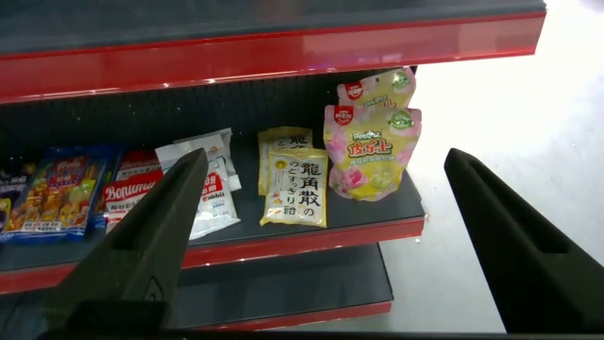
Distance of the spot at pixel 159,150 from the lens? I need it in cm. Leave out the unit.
66.2

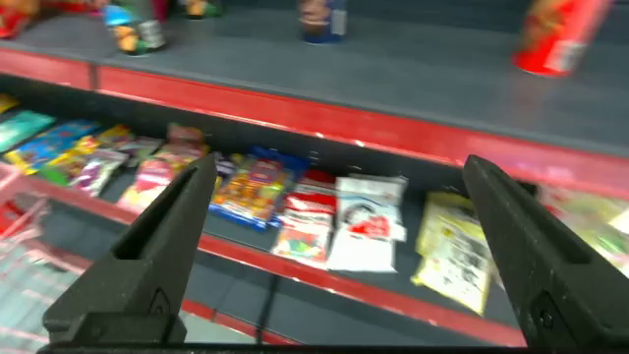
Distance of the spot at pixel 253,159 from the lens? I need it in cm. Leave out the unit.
86.8

